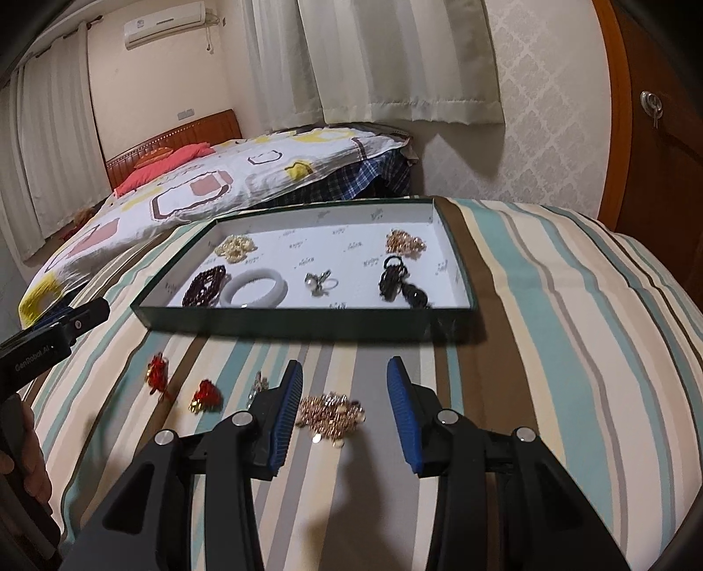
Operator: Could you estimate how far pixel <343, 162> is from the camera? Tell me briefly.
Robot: 78.8 centimetres or so.
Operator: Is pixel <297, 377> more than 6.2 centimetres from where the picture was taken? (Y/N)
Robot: Y
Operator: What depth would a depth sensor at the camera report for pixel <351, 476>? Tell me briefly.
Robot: 12.6 centimetres.
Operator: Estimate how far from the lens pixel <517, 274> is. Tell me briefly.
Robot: Somewhere near 23.0 centimetres.
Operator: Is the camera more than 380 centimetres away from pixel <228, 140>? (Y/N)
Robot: N
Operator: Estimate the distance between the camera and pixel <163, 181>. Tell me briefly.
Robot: 99.4 centimetres.
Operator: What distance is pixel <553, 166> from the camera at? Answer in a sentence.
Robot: That's 50.8 centimetres.
